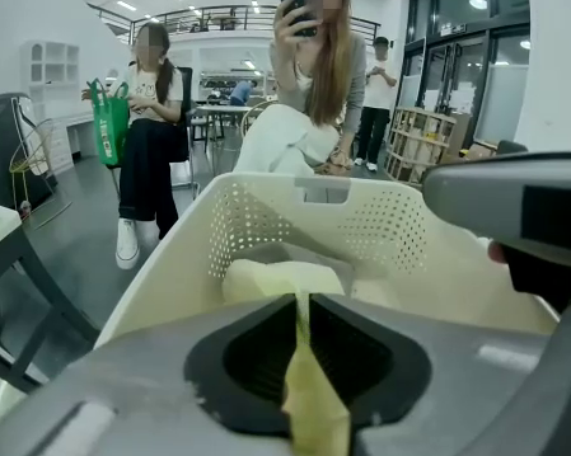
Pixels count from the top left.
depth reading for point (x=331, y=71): 50 centimetres
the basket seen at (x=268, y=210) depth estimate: 24 centimetres
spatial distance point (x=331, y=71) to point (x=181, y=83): 95 centimetres
